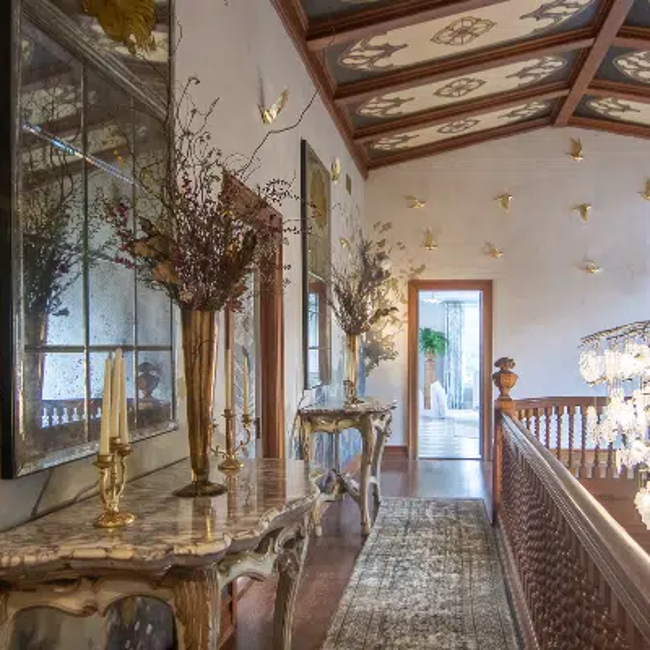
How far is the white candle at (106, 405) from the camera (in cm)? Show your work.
Edges: (108, 357), (104, 454)
Real size ≈ 24.0 cm
Size in the image = sqrt((108 - 104)^2 + (454 - 357)^2) = 97 px
Focal length ≈ 700 px
Distance = focal length * real size / size in the image = 700 * 24.0 / 97 = 173.2 cm
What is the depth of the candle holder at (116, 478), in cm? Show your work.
Edges: (117, 438), (112, 529)
Real size ≈ 23.1 cm
Size in the image = sqrt((117 - 112)^2 + (529 - 438)^2) = 91 px
Distance = focal length * real size / size in the image = 700 * 23.1 / 91 = 177.7 cm
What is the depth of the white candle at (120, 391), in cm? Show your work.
Edges: (117, 350), (122, 445)
Real size ≈ 24.5 cm
Size in the image = sqrt((122 - 117)^2 + (445 - 350)^2) = 95 px
Distance = focal length * real size / size in the image = 700 * 24.5 / 95 = 180.5 cm
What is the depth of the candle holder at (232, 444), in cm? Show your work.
Edges: (230, 409), (224, 470)
Real size ≈ 22.0 cm
Size in the image = sqrt((230 - 224)^2 + (470 - 409)^2) = 61 px
Distance = focal length * real size / size in the image = 700 * 22.0 / 61 = 252.5 cm
